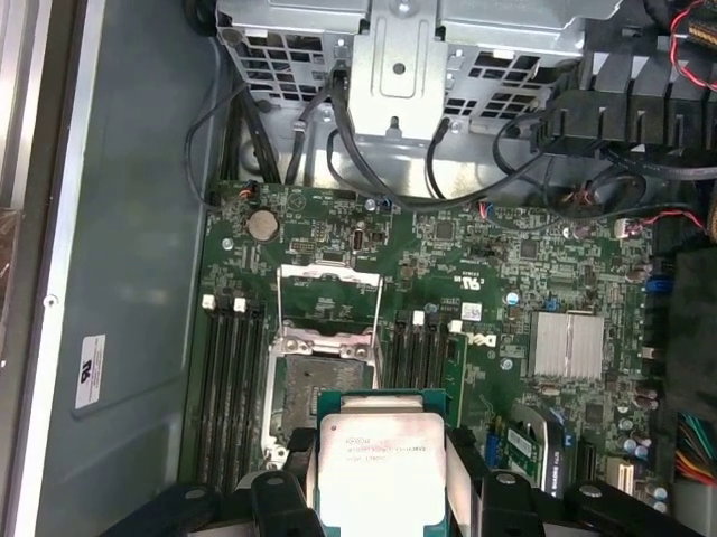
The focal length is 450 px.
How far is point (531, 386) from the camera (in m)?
0.295
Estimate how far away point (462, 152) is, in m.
0.320
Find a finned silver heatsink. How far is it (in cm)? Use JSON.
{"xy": [566, 340], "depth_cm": 28.7}
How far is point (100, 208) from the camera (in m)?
0.185
